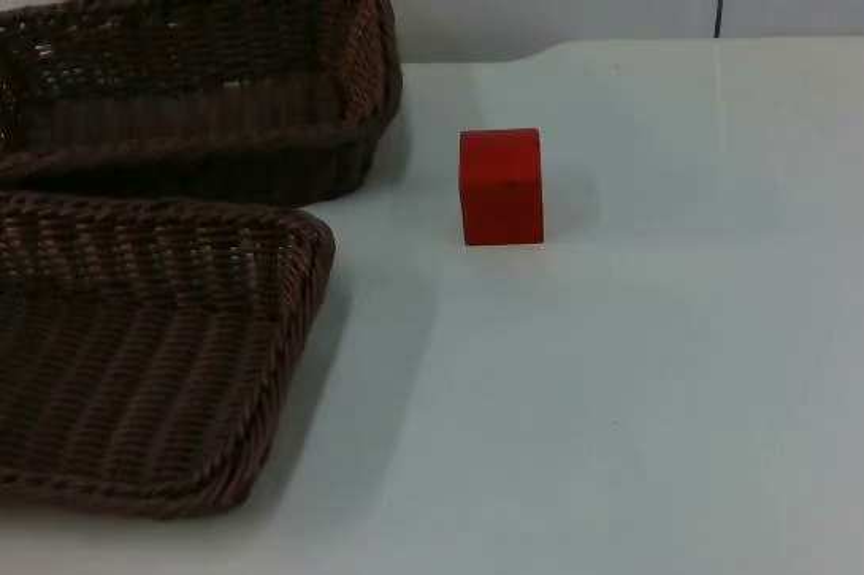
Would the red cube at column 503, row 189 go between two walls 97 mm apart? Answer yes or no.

Yes.

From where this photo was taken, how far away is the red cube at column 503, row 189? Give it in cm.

55.8 cm.

